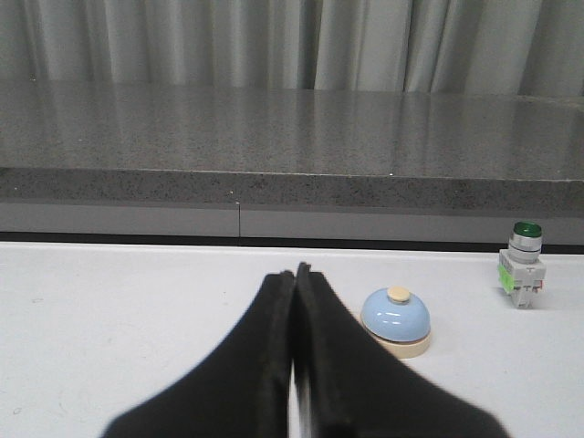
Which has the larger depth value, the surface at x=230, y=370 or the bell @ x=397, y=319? bell @ x=397, y=319
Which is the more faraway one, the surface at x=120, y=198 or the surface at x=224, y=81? surface at x=224, y=81
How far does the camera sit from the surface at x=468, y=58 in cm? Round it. 113
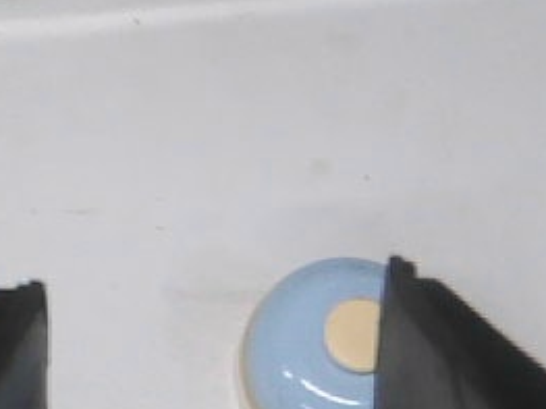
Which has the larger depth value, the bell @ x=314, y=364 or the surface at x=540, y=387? bell @ x=314, y=364
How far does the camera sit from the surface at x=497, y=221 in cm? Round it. 34
